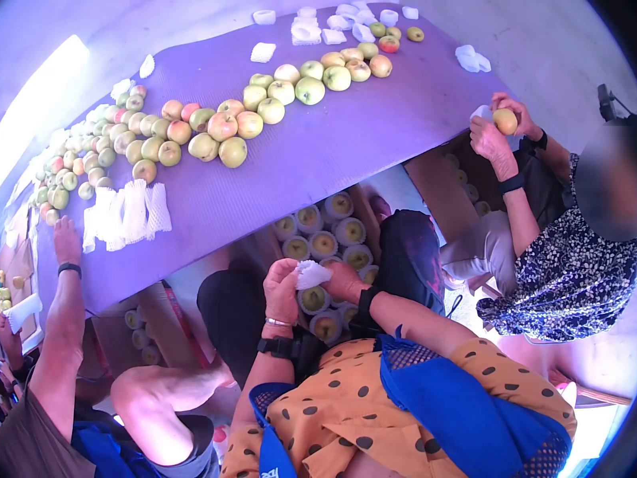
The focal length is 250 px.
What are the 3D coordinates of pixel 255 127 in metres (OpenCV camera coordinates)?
(-0.128, -0.234, 0.459)

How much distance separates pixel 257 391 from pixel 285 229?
1.660 ft

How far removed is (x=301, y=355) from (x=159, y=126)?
2.021 ft

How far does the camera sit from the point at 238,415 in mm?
305

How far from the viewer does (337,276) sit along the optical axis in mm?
482

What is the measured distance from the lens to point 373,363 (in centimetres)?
28.6

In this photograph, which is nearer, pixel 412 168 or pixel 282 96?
pixel 282 96

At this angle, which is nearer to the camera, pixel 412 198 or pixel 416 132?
pixel 416 132

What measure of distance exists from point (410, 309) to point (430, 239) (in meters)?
0.14

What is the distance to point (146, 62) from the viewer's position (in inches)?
20.15

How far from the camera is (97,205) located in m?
0.43

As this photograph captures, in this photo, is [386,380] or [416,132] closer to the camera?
[386,380]

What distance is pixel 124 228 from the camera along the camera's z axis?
41.9 centimetres

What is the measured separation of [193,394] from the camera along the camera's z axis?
40.1 centimetres

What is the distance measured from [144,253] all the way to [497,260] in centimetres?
79.5

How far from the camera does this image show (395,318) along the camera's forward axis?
15.48 inches

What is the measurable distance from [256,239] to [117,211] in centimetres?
42.8

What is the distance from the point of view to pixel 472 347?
0.26m

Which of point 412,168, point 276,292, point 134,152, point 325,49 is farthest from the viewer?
point 412,168

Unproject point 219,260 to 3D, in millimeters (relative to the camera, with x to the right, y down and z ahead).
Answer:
(-366, 81, 856)

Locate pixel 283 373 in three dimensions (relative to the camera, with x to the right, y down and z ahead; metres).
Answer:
(-0.053, 0.220, 0.353)

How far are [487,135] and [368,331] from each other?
46.8cm

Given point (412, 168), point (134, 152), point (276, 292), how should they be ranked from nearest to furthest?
point (276, 292) → point (134, 152) → point (412, 168)
